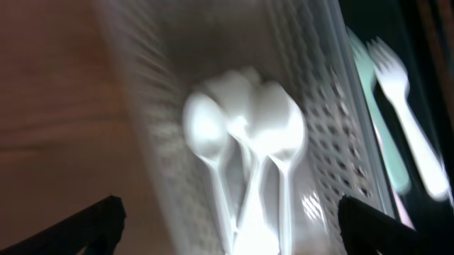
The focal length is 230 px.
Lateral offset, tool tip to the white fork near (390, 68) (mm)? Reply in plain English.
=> For the fingers to line up with the white fork near (390, 68), the hand should shift 148 millimetres right.
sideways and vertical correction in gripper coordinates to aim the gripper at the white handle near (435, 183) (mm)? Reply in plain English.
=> The in-plane displacement from the gripper axis to the white handle near (435, 183) amounts to 201 millimetres right and 73 millimetres down.
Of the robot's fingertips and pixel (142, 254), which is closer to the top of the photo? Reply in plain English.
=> The robot's fingertips are nearer the top of the photo than pixel (142, 254).
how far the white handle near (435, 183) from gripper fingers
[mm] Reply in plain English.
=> The distance from the fingertips to the white handle near (435, 183) is 238 millimetres.
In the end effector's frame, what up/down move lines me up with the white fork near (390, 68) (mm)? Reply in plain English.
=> The gripper's vertical error to the white fork near (390, 68), expressed in its own frame, is 29 millimetres up.
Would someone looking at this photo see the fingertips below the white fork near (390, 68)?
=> Yes.
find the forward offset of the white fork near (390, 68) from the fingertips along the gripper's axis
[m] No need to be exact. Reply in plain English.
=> Measured along the approach axis, the fingertips are short of the white fork near (390, 68) by 0.14 metres.
